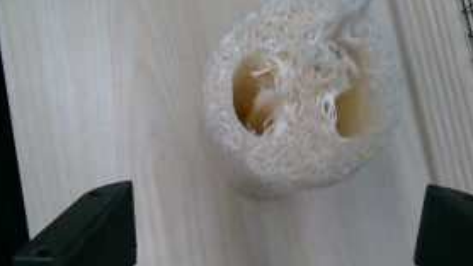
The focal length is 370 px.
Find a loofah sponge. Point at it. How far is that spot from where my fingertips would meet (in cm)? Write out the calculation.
Where the fingertips would meet: pixel (268, 195), depth ≈ 11.2 cm
Loofah sponge: pixel (303, 87), depth ≈ 11.3 cm
Forward = object depth - fingertip depth = 11.3 - 11.2 = 0.1 cm
Right of the fingertips ≈ 1.1 cm
Down from the fingertips ≈ -3.3 cm
Total distance = √(forward² + right² + down²) = √(0.1² + 1.1² + (-3.3)²) = 3.5 cm
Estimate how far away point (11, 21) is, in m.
0.192
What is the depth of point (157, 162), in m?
0.188
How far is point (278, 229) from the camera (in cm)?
18.8
